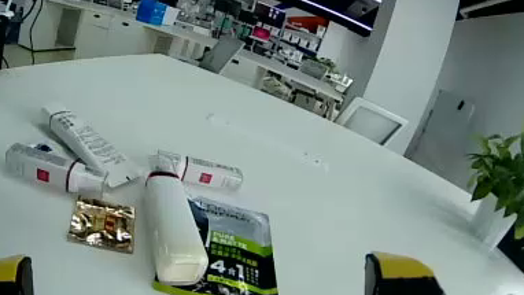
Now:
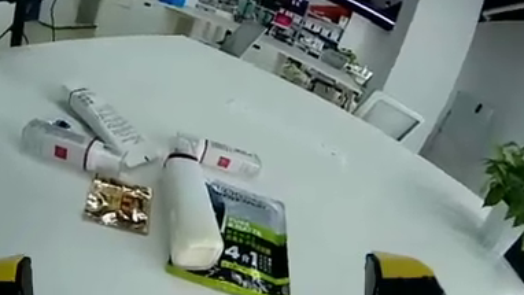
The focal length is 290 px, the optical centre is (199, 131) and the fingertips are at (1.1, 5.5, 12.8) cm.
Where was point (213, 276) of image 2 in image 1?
[200, 290]
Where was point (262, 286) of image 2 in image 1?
out of view
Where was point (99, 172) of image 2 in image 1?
[81, 193]
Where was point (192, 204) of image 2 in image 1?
[175, 221]
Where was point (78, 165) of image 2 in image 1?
[61, 187]
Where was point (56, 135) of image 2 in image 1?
[39, 158]
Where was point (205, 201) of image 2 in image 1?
[187, 217]
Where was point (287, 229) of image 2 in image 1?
[272, 241]
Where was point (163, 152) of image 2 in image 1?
[145, 171]
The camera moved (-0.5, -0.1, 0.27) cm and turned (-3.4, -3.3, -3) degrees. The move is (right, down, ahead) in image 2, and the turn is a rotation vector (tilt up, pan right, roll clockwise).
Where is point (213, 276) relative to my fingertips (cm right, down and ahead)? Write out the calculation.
Match in image 1: (200, 290)
Lens distortion: too large to triangulate
Depth ≈ 22.7 cm
Right of the camera ≈ 1.2 cm
Down from the camera ≈ 12.5 cm
From the fingertips = (right, down, depth) - fingertips = (1.2, 12.5, 22.7) - (1.1, 5.5, 12.8) = (0.1, 7.0, 9.9) cm
Between the fingers? no
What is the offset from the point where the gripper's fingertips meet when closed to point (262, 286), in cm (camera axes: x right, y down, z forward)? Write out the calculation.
Match in image 1: out of view, so can't triangulate
Depth ≈ 23.2 cm
Right of the camera ≈ 5.7 cm
Down from the camera ≈ 14.0 cm
From the fingertips = (right, down, depth) - fingertips = (5.7, 14.0, 23.2) - (1.1, 5.5, 12.8) = (4.6, 8.5, 10.4) cm
Between the fingers? no
